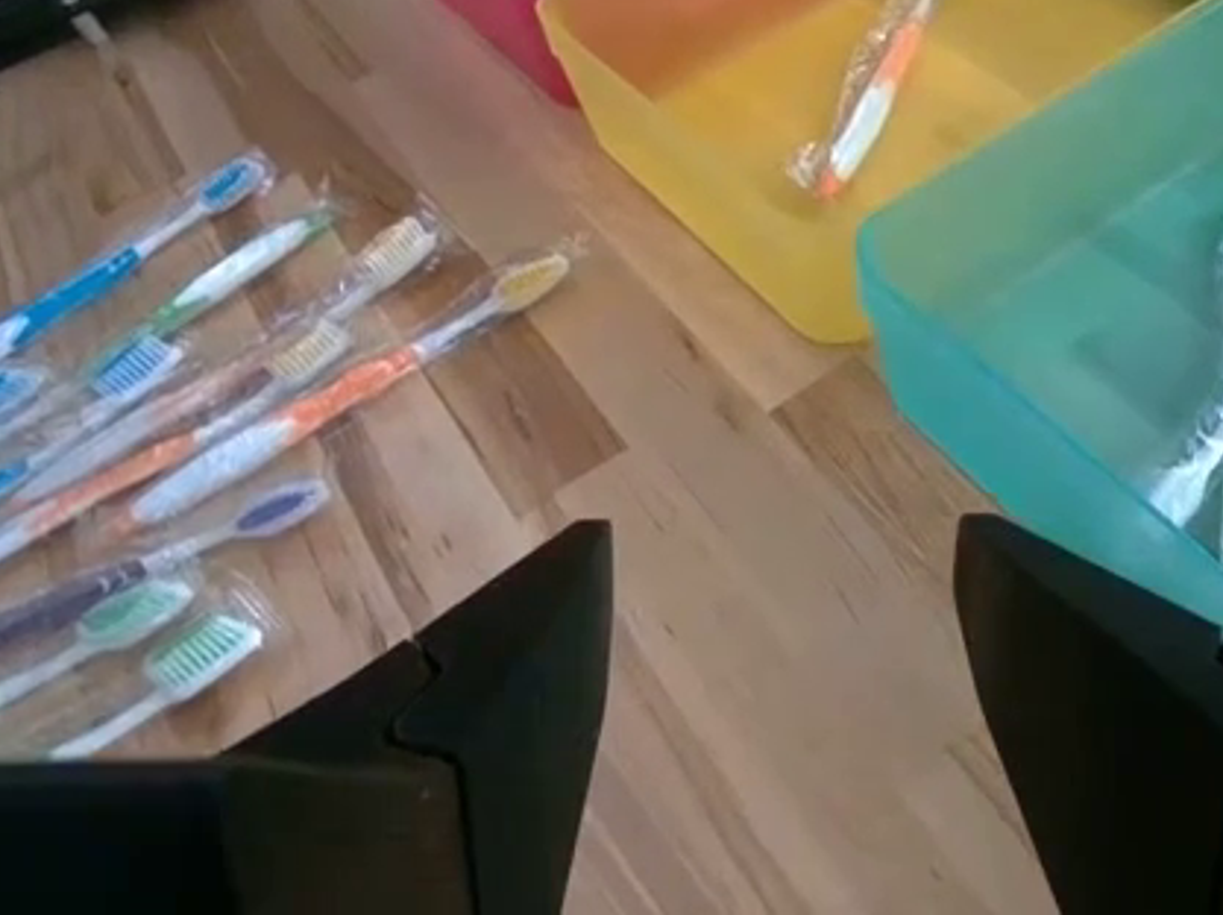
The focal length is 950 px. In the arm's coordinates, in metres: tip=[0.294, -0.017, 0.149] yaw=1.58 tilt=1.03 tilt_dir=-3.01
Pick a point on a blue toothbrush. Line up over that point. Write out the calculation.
Blue toothbrush: at (233, 183)
Spot straight below the gripper: (888, 852)
Error right in the picture: about -0.257 m
Error up in the picture: about 0.280 m
Picture right, in the arm's axes = (cos(yaw), sin(yaw)) = (cos(1.58), sin(1.58)) = (-0.009, 1.000)
Picture up, in the arm's axes = (-sin(yaw), cos(yaw)) = (-1.000, -0.009)
Move = error right * picture right + error up * picture up = -0.257 * (-0.009, 1.000) + 0.280 * (-1.000, -0.009) = (-0.278, -0.260) m
New position = tip + move = (0.294, -0.017) + (-0.278, -0.260) = (0.016, -0.277) m
Length of the move = sqrt((-0.278)^2 + (-0.260)^2) = 0.381 m
Already lined up (within 0.02 m)? 0.381 >= 0.02, so no
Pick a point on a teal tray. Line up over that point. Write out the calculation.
Teal tray: at (1039, 288)
Spot straight below the gripper: (888, 852)
Error right in the picture: about 0.073 m
Error up in the picture: about 0.178 m
Picture right, in the arm's axes = (cos(yaw), sin(yaw)) = (cos(1.58), sin(1.58)) = (-0.009, 1.000)
Picture up, in the arm's axes = (-sin(yaw), cos(yaw)) = (-1.000, -0.009)
Move = error right * picture right + error up * picture up = 0.073 * (-0.009, 1.000) + 0.178 * (-1.000, -0.009) = (-0.179, 0.071) m
New position = tip + move = (0.294, -0.017) + (-0.179, 0.071) = (0.115, 0.054) m
Length of the move = sqrt((-0.179)^2 + 0.071^2) = 0.193 m
Already lined up (within 0.02 m)? 0.193 >= 0.02, so no
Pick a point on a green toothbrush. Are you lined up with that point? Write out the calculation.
Green toothbrush: at (142, 608)
Spot straight below the gripper: (888, 852)
Error right in the picture: about -0.217 m
Error up in the picture: about 0.072 m
Picture right, in the arm's axes = (cos(yaw), sin(yaw)) = (cos(1.58), sin(1.58)) = (-0.009, 1.000)
Picture up, in the arm's axes = (-sin(yaw), cos(yaw)) = (-1.000, -0.009)
Move = error right * picture right + error up * picture up = -0.217 * (-0.009, 1.000) + 0.072 * (-1.000, -0.009) = (-0.070, -0.218) m
New position = tip + move = (0.294, -0.017) + (-0.070, -0.218) = (0.224, -0.235) m
Length of the move = sqrt((-0.070)^2 + (-0.218)^2) = 0.229 m
Lined up (within 0.02 m)? 0.229 >= 0.02, so no
